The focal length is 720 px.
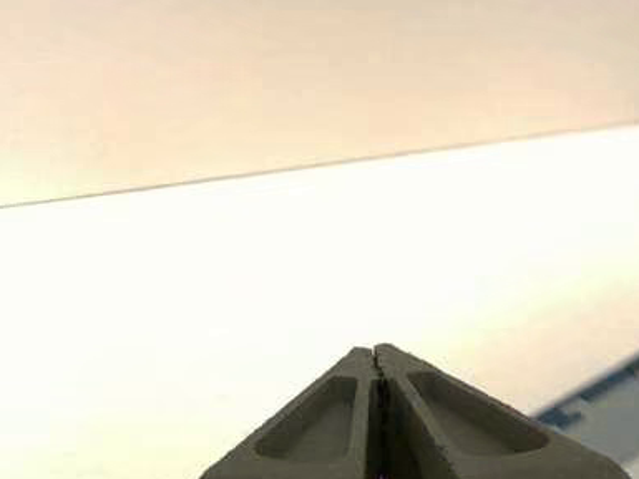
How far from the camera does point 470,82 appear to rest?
655 millimetres

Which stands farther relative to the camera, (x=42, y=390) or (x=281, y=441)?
(x=42, y=390)

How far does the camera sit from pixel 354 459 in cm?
8.8

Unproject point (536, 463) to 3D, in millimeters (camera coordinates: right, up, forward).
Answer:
(26, -27, 84)

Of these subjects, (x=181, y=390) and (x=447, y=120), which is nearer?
(x=181, y=390)

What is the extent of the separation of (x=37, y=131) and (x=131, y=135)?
0.076 meters

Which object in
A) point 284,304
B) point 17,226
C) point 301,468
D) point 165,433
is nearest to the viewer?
point 301,468

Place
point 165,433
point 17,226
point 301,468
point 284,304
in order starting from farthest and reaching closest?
point 17,226 → point 284,304 → point 165,433 → point 301,468

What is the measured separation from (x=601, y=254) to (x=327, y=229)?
0.761 feet

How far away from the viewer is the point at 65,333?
541 millimetres

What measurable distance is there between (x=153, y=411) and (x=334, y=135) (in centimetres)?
30.3

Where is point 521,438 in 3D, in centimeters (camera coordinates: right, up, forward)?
(2.6, -2.6, 9.2)

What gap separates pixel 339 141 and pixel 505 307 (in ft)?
0.727

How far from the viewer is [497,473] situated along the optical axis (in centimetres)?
8.2

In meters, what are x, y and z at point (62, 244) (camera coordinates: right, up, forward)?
(-0.217, -0.004, 0.609)

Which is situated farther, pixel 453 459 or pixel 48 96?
pixel 48 96

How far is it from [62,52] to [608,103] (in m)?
0.507

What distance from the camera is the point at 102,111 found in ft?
1.966

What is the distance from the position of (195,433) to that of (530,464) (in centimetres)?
42.6

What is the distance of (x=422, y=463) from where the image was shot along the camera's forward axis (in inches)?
3.91

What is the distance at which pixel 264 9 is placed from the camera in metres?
0.567

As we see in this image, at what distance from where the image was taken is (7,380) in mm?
512

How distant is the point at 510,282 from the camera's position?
580 millimetres
